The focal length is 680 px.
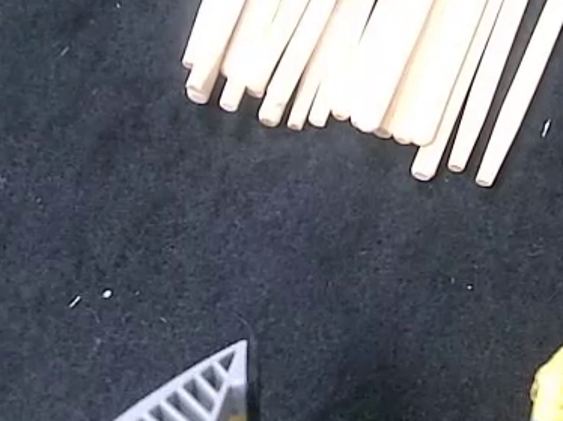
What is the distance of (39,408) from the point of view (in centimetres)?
15.5

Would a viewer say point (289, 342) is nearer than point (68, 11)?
Yes

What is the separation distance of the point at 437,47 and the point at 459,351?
73 mm

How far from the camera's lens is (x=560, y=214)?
6.13 inches

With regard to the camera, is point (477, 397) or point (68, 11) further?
point (68, 11)

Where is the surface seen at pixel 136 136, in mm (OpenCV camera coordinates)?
(-37, -19, 177)

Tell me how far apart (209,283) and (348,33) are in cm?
7.0

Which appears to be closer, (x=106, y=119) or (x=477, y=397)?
(x=477, y=397)

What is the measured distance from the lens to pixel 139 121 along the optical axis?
7.00 inches

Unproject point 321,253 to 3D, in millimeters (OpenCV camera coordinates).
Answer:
(9, 10, 159)

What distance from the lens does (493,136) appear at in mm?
161

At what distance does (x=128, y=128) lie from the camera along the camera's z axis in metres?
0.178

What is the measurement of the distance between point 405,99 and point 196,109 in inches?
2.07

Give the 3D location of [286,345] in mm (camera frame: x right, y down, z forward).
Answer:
(1, 30, 153)

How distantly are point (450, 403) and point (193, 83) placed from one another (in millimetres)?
98

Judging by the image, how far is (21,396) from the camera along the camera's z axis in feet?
0.513

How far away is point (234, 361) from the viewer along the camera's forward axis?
0.395ft

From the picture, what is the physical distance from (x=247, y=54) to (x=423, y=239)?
0.208ft

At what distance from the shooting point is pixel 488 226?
157 mm

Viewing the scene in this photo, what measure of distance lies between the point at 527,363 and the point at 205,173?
8.7cm

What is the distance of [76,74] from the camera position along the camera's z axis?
0.185 meters
